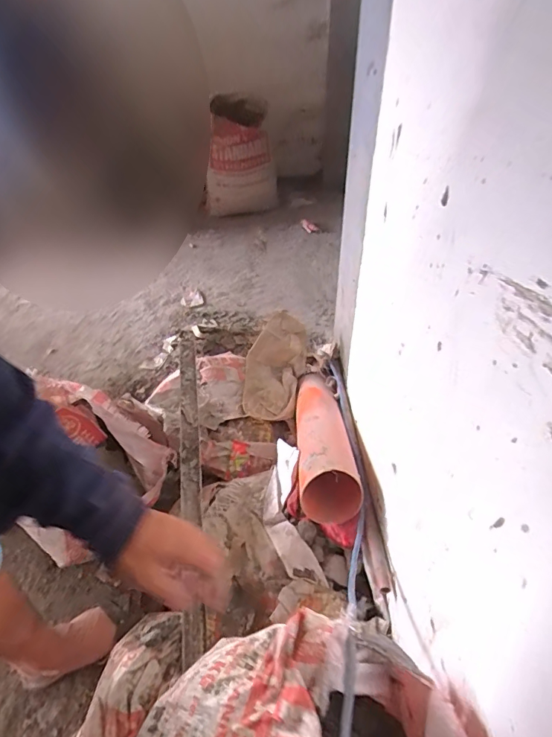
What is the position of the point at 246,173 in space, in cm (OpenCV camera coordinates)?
(-14.2, -94.5, 210.0)

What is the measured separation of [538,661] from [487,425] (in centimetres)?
16.3

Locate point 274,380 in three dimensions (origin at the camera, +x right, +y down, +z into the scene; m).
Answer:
(-0.003, 0.031, 1.163)

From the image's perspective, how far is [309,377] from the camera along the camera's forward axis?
1141 mm

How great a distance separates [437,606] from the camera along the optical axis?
1.586ft

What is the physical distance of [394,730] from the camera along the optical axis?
1.562 ft

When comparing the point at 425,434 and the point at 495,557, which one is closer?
the point at 495,557

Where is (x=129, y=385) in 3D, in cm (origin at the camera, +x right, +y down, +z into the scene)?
(-46.6, 5.3, 137.7)

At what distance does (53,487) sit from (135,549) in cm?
8.7

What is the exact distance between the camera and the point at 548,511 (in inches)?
10.79

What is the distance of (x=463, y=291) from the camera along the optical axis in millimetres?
382

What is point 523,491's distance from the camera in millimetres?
300

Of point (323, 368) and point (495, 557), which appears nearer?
point (495, 557)

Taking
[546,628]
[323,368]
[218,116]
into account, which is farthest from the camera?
[218,116]

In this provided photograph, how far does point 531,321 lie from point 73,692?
3.216 ft

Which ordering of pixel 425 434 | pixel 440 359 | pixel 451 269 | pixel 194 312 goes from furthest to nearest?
pixel 194 312 > pixel 425 434 > pixel 440 359 > pixel 451 269

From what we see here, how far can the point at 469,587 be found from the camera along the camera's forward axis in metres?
0.405

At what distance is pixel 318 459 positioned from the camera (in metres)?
0.753

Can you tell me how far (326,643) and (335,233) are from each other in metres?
1.831

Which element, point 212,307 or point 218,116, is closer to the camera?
point 212,307

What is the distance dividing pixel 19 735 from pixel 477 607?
2.801 ft

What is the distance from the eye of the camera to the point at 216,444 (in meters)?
1.003

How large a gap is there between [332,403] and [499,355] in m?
0.699
